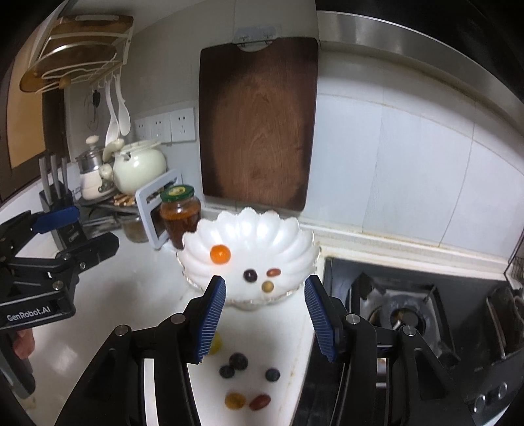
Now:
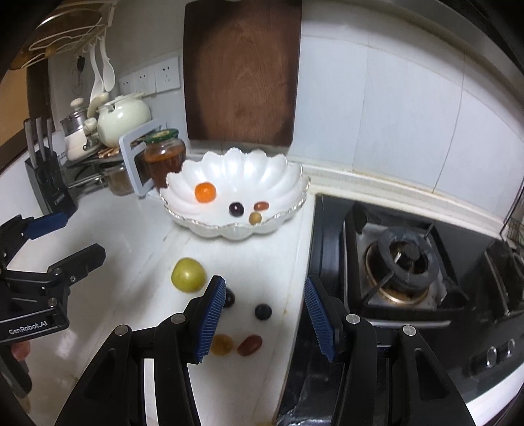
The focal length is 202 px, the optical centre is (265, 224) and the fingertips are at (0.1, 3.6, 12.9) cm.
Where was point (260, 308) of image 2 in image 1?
[270, 372]
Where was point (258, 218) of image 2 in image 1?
[270, 287]
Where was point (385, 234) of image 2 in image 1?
[387, 303]
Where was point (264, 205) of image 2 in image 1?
[276, 271]
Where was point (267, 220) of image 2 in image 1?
[279, 289]
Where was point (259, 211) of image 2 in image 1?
[271, 278]
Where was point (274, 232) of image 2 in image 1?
[285, 301]
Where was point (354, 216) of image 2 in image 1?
[360, 285]
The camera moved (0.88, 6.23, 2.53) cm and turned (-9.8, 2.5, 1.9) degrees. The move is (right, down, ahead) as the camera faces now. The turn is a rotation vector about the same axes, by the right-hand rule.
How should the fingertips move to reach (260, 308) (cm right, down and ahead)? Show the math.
Match in image 1: (270, 372)
Lens distortion: too large to triangulate
Depth by eye ≈ 23.7 cm
Right of the camera ≈ -0.5 cm
Down from the camera ≈ 10.5 cm
From the fingertips = (right, down, depth) - fingertips = (-0.5, 10.5, 23.7) - (0.1, 3.6, 12.9) = (-0.6, 6.9, 10.8) cm
Between the fingers? no
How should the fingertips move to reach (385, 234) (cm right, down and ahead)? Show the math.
Match in image 1: (387, 303)
Lens distortion: too large to triangulate
Depth by eye ≈ 28.2 cm
Right of the camera ≈ 19.3 cm
Down from the camera ≈ 1.5 cm
From the fingertips = (right, down, depth) - fingertips = (19.3, 1.5, 28.2) - (0.1, 3.6, 12.9) = (19.2, -2.1, 15.3) cm
Between the fingers? no
